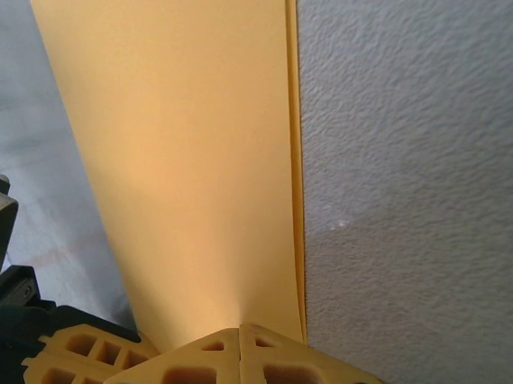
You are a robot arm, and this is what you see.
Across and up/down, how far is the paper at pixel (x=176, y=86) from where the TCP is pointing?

1.5 centimeters to the left; 6.3 centimeters up.

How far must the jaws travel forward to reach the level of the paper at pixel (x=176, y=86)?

0.9 centimeters.

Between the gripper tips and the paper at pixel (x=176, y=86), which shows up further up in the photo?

The paper at pixel (x=176, y=86).

